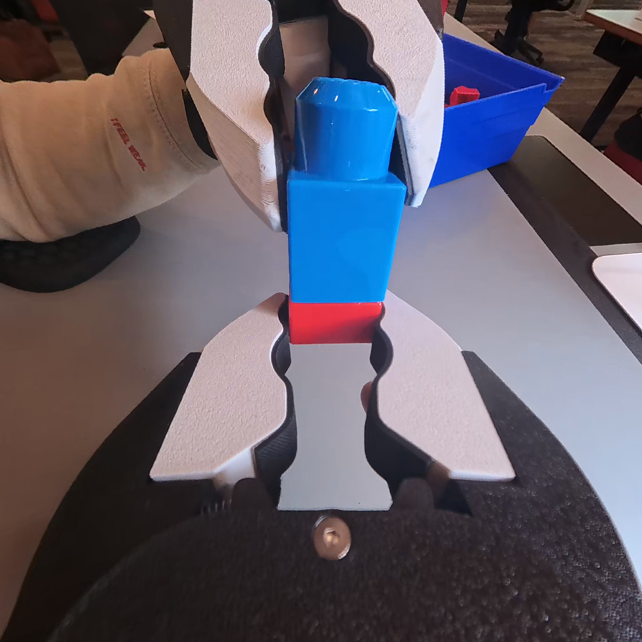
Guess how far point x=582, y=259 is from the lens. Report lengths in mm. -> I'd estimate 329 millimetres.
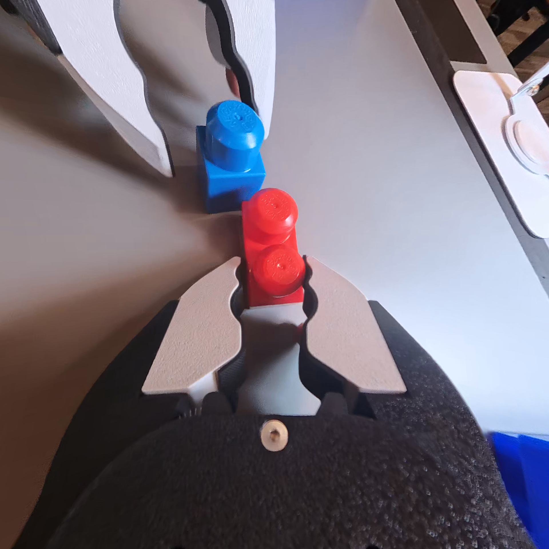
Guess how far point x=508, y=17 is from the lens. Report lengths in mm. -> I'd estimate 1282 millimetres.
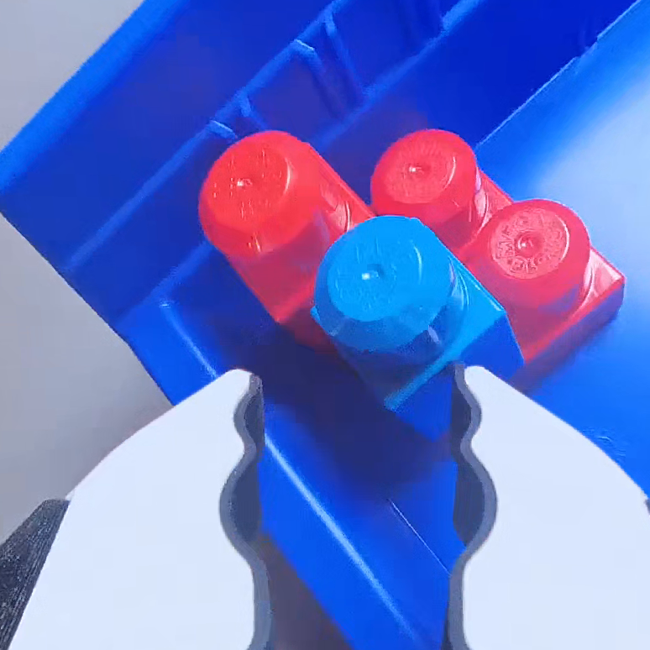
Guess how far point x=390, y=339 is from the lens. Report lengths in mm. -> I'd estimate 123 millimetres.
